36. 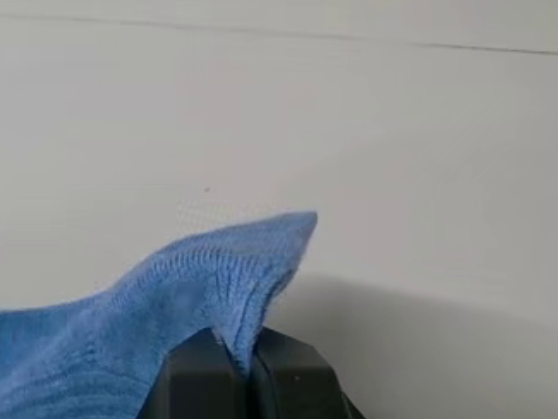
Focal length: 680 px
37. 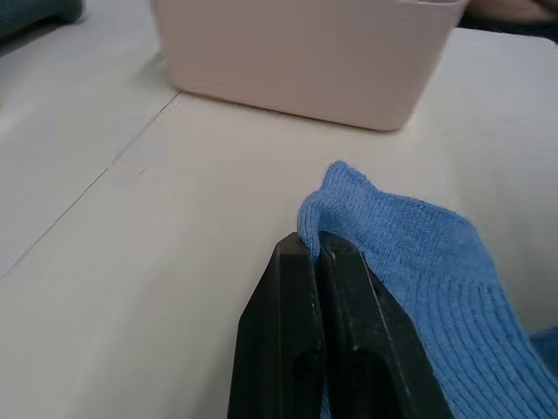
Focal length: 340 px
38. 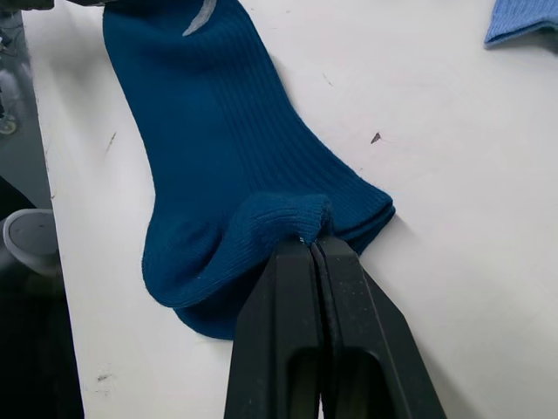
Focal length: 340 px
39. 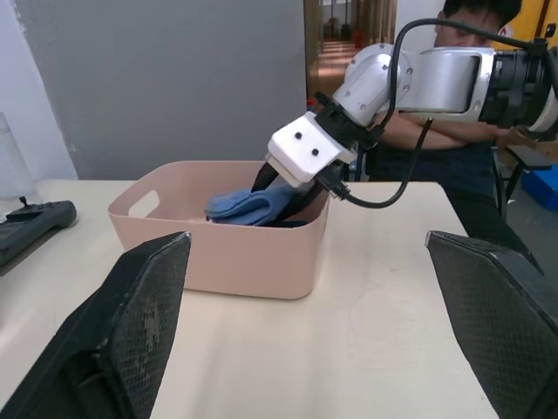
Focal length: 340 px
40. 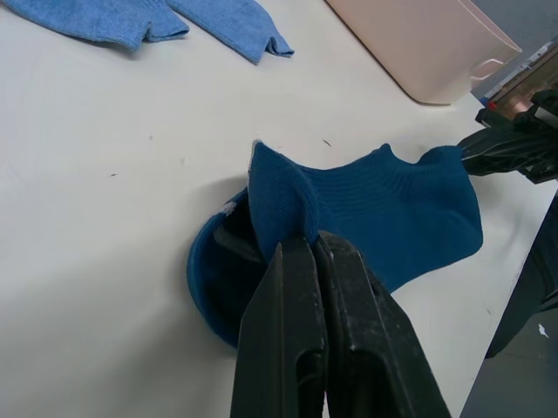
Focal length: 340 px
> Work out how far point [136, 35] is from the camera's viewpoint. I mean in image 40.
The distance from the camera to point [136, 35] comes out to 18.1 cm.
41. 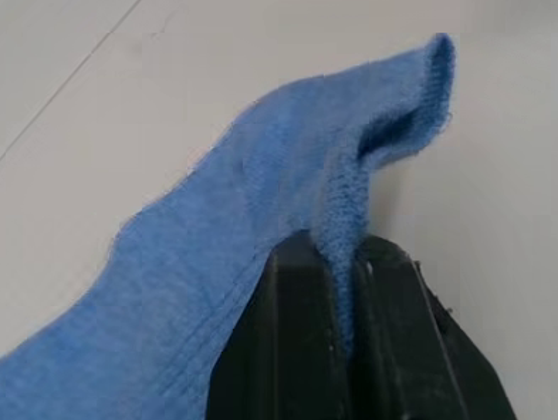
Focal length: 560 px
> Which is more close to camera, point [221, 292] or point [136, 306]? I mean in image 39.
When point [221, 292] and point [136, 306] are compared by distance to the camera, the closer is point [136, 306].
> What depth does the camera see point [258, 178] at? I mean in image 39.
The z-distance from the camera to point [258, 178] is 36.5 cm.
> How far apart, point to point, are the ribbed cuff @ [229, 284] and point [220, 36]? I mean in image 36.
The vector from the ribbed cuff @ [229, 284] to point [220, 36] has a length of 18.5 cm.
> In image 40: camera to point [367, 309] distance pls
The estimated depth of point [367, 309] from the camera is 6.4 cm.
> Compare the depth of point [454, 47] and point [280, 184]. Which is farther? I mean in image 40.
Between point [454, 47] and point [280, 184], the more distant from the lens is point [454, 47].
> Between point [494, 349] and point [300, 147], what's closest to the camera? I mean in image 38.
Point [494, 349] and point [300, 147] differ in depth, and the closer of them is point [494, 349].
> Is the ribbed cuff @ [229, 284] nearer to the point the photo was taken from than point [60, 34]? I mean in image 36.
Yes
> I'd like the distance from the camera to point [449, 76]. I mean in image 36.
The camera is separated from point [449, 76] by 22.3 cm.
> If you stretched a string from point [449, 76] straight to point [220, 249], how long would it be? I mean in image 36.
In the real scene, point [449, 76] and point [220, 249] are separated by 14.5 cm, point to point.
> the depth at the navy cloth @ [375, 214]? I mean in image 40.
The camera depth at the navy cloth @ [375, 214] is 19.4 cm.
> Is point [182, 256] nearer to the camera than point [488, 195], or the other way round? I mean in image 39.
For point [488, 195] versus point [182, 256], closer to the camera is point [182, 256].
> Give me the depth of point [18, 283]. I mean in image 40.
Point [18, 283] appears at a camera distance of 9.9 cm.
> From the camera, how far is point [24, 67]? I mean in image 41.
Point [24, 67] sits 25.5 cm from the camera.
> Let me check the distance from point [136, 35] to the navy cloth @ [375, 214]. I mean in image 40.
Taking depth into account, point [136, 35] and the navy cloth @ [375, 214] are 16.1 cm apart.
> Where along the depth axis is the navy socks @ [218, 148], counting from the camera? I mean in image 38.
The navy socks @ [218, 148] sit 16.9 cm from the camera.
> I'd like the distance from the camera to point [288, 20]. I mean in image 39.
In camera coordinates, point [288, 20] has a depth of 62.0 cm.
